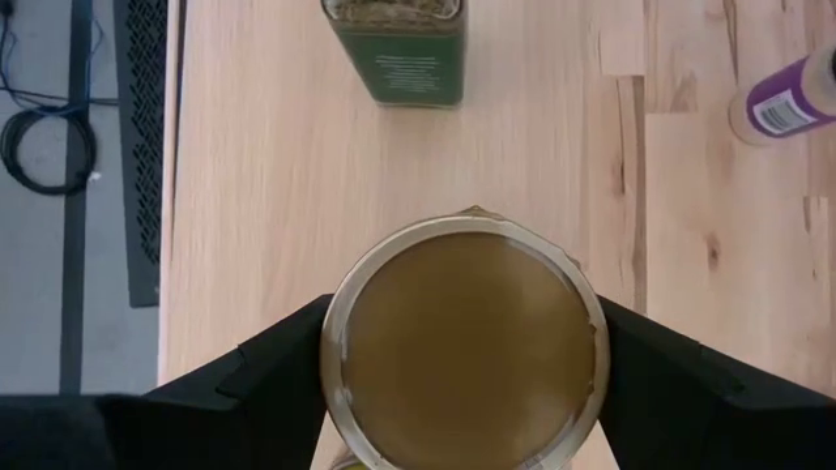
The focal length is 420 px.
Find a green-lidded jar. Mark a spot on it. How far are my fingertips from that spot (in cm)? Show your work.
Where the fingertips would meet: at (460, 312), depth: about 11.0 cm
Green-lidded jar: at (401, 34), depth: about 12.9 cm
Forward = object depth - fingertip depth = 12.9 - 11.0 = 1.9 cm
Right of the fingertips: about -1.6 cm
Down from the fingertips: about -8.1 cm
Total distance = sqrt(forward^2 + right^2 + down^2) = sqrt(1.9^2 + (-1.6)^2 + (-8.1)^2) = 8.5 cm
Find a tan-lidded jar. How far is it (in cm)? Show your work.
Location: (465, 351)
Edges: (321, 338), (608, 338)
Size in the image = 608 - 321 = 287 px
True size: about 5.7 cm
Distance from the camera = focal length * true size / size in the image = 420 * 5.7 / 287 = 8.3 cm
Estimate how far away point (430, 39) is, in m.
0.132
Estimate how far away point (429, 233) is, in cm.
8.4
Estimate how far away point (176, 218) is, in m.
0.207
